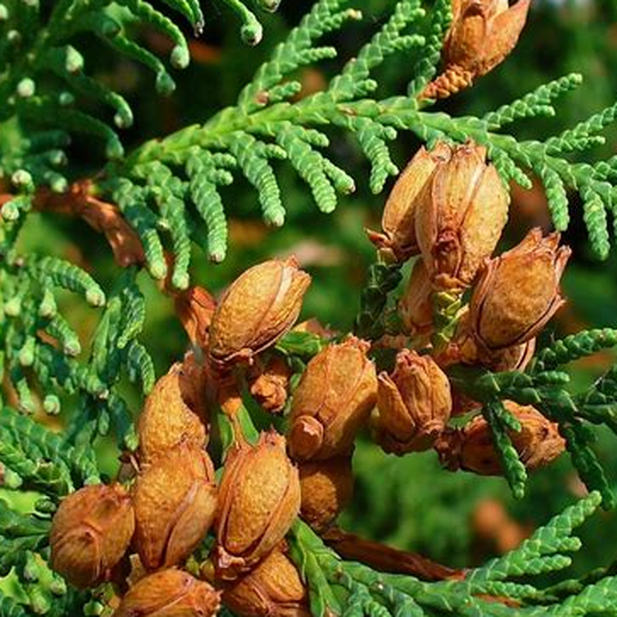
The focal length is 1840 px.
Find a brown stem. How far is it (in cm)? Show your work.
Location: (398, 561)
Endpoints: (322, 534), (519, 602)
Size in pixels = √((519 - 322)² + (602 - 534)²) = 208 px
Actual size ≈ 1.8 cm
Distance = focal length · actual size / size in pixels = 1840 · 1.8 / 208 = 15.9 cm
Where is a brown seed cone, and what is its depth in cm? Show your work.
Location: (254, 502)
Endpoints: (233, 573), (276, 432)
Size in pixels = √((276 - 233)² + (573 - 432)²) = 147 px
Actual size ≈ 1.1 cm
Distance = focal length · actual size / size in pixels = 1840 · 1.1 / 147 = 13.8 cm
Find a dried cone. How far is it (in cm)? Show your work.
Location: (461, 218)
Endpoints: (446, 289), (475, 145)
Size in pixels = √((475 - 446)² + (289 - 145)²) = 147 px
Actual size ≈ 1.2 cm
Distance = focal length · actual size / size in pixels = 1840 · 1.2 / 147 = 15.0 cm
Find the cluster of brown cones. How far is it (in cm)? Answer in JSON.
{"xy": [320, 398], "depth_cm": 14.4}
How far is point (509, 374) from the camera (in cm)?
14.8
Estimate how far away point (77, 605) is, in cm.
15.2
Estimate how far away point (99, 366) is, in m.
0.163
